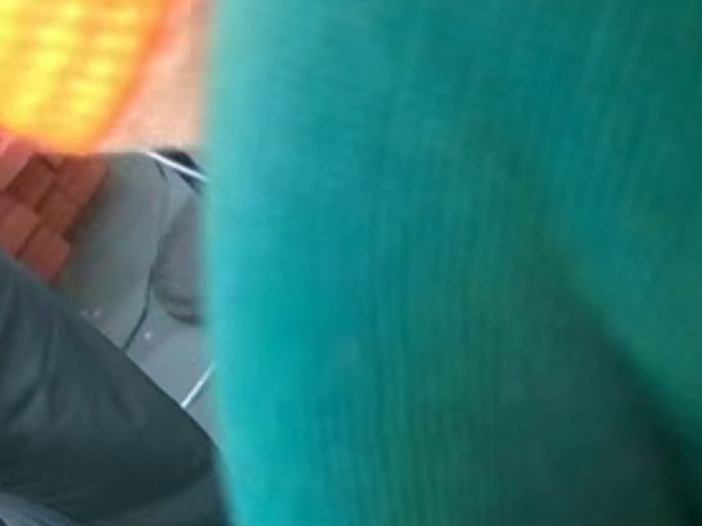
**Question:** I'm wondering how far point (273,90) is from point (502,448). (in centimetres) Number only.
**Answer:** 2.6

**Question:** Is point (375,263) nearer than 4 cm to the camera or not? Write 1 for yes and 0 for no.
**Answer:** 0

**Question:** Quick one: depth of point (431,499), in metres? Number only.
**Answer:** 0.057

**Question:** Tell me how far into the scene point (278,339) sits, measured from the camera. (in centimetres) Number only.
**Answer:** 5.8

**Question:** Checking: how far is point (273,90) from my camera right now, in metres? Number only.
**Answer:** 0.063

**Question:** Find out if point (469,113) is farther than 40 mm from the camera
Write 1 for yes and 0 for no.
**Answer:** 1

